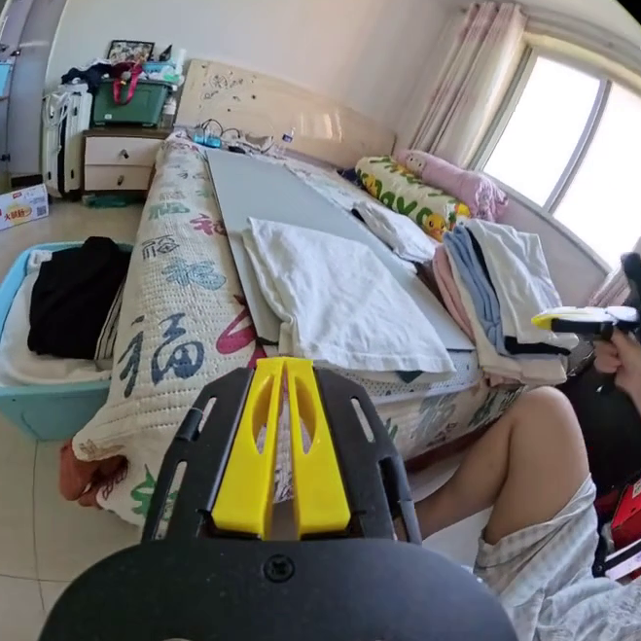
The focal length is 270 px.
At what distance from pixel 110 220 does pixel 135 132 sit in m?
0.56

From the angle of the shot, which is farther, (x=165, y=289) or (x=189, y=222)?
(x=189, y=222)

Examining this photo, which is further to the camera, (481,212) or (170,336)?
(481,212)

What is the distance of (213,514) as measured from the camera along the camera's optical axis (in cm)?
5.3

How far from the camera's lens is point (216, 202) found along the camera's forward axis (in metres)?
0.61

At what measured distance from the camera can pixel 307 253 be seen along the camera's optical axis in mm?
441

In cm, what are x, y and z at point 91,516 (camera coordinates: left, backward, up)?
(46.9, -33.6, -39.8)

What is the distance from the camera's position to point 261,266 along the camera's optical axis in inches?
14.84

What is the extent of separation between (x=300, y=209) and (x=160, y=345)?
24.10 inches

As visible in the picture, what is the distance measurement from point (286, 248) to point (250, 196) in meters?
0.36

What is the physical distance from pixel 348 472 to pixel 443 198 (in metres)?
1.70

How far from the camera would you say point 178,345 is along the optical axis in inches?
9.24

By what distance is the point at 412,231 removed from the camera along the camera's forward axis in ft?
3.15

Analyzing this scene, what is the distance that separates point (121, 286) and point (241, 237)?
1.180 ft

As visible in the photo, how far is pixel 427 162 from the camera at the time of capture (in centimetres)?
163.4

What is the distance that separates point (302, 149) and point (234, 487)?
251.5 cm

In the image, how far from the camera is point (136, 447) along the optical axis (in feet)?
0.63

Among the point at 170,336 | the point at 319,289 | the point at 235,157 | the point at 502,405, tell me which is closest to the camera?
the point at 170,336

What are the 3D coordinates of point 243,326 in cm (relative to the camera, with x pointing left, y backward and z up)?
(8.2, -28.6, -0.5)

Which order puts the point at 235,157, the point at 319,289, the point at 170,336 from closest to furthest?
the point at 170,336, the point at 319,289, the point at 235,157

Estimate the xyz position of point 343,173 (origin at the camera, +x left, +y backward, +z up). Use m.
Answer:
(-0.205, -1.995, 1.148)

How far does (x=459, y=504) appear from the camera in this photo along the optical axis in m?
0.47

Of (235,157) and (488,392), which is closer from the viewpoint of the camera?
(488,392)
